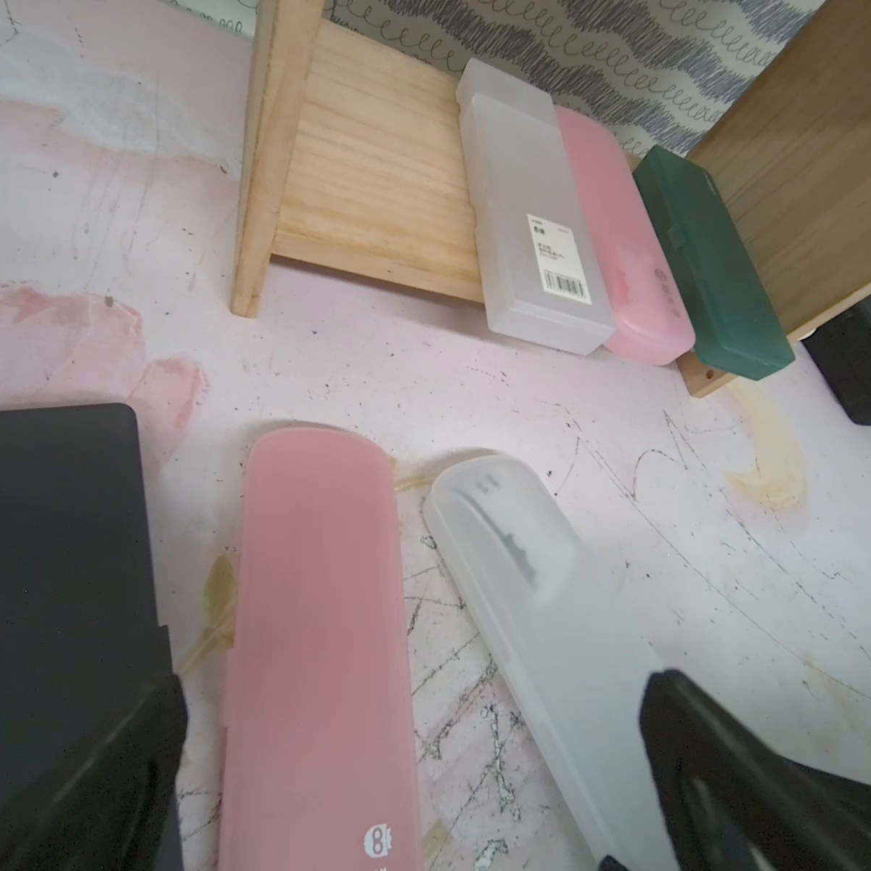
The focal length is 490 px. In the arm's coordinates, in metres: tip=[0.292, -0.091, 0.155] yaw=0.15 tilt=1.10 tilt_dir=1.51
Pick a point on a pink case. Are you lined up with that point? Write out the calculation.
Pink case: at (319, 806)
Spot straight below the gripper: (296, 736)
Gap right in the picture ≈ 0.011 m
Gap up in the picture ≈ -0.020 m
Picture right, in the arm's axes = (cos(yaw), sin(yaw)) = (cos(0.15), sin(0.15)) = (0.989, 0.149)
Picture up, in the arm's axes = (-sin(yaw), cos(yaw)) = (-0.149, 0.989)
Move = gap right * picture right + gap up * picture up = 0.011 * (0.989, 0.149) + (-0.020) * (-0.149, 0.989) = (0.014, -0.018) m
Goal = tip + move = (0.292, -0.091) + (0.014, -0.018) = (0.306, -0.109) m
Length of the move = sqrt(0.014^2 + (-0.018)^2) = 0.023 m
Lined up (within 0.02 m)? 0.023 >= 0.02, so no
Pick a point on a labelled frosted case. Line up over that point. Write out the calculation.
Labelled frosted case: at (541, 276)
Spot straight below the gripper: (296, 736)
Gap right in the picture ≈ 0.089 m
Gap up in the picture ≈ 0.197 m
Picture right, in the arm's axes = (cos(yaw), sin(yaw)) = (cos(0.15), sin(0.15)) = (0.989, 0.149)
Picture up, in the arm's axes = (-sin(yaw), cos(yaw)) = (-0.149, 0.989)
Move = gap right * picture right + gap up * picture up = 0.089 * (0.989, 0.149) + 0.197 * (-0.149, 0.989) = (0.059, 0.208) m
Goal = tip + move = (0.292, -0.091) + (0.059, 0.208) = (0.351, 0.117) m
Length of the move = sqrt(0.059^2 + 0.208^2) = 0.216 m
Lined up before the move (within 0.02 m)? 0.216 >= 0.02, so no
